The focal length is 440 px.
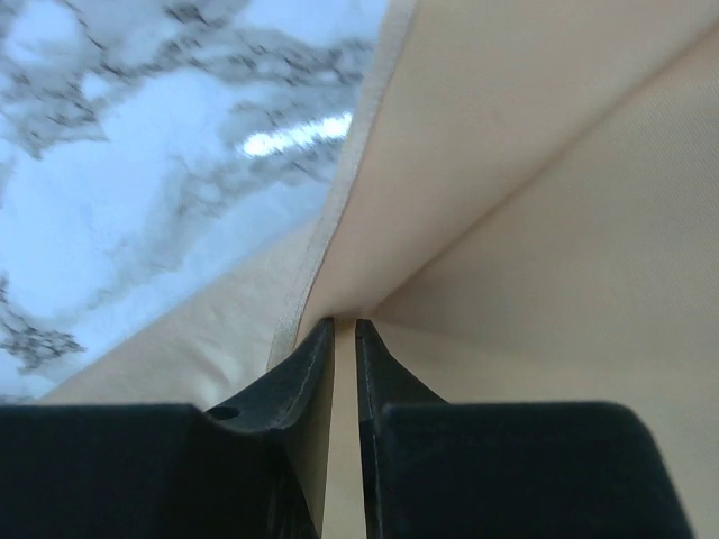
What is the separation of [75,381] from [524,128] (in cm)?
26.1

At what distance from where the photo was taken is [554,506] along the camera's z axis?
2.9 centimetres

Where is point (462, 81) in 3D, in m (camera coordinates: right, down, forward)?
(0.027, -0.052, 0.120)

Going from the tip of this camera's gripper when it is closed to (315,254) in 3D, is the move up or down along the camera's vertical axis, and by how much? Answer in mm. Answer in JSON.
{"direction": "up", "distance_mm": 26}

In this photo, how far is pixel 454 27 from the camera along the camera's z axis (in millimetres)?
116

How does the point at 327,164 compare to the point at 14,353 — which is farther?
the point at 14,353

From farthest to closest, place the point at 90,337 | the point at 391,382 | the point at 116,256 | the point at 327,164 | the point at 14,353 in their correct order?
the point at 14,353
the point at 90,337
the point at 116,256
the point at 327,164
the point at 391,382

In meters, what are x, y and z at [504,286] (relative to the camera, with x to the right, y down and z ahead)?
(0.045, 0.005, 0.140)

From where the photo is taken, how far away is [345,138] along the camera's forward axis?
5.41 inches

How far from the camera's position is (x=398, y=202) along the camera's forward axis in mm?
139

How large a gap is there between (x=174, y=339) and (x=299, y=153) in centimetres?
11.2

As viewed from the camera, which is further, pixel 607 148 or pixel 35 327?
pixel 35 327

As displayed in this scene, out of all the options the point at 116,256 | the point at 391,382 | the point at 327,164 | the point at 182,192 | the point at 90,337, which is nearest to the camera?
the point at 391,382

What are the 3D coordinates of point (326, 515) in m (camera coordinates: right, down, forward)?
(-0.018, 0.119, 0.214)

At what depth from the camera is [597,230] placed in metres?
0.125

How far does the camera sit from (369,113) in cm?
13.2

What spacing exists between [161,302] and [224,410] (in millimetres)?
137

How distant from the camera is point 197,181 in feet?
0.537

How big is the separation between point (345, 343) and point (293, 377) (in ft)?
0.245

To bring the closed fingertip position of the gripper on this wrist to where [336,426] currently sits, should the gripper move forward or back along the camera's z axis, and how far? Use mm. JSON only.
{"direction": "forward", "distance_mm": 39}

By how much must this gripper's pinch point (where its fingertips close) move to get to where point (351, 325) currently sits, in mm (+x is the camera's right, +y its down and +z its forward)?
(2, 0, 16)

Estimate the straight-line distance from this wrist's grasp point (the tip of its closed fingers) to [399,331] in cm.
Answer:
2.2

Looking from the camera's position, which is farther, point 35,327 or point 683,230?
point 35,327

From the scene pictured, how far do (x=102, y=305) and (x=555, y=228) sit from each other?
0.203 metres

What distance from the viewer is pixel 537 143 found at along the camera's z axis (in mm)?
120

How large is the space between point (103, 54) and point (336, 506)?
21.4cm

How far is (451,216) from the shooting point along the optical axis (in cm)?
13.6
